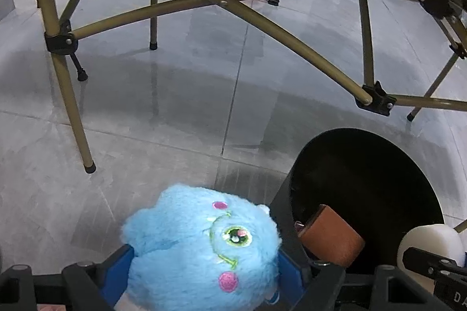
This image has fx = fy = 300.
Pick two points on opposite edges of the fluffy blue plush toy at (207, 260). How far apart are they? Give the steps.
Actual size ≈ 6.7 cm
Edge pixels: (134, 253), (277, 267)
Size in pixels = √((277 − 134)² + (267 − 253)²) = 144 px
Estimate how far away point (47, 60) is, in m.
0.72
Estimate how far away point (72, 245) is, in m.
0.48
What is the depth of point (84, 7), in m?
0.88
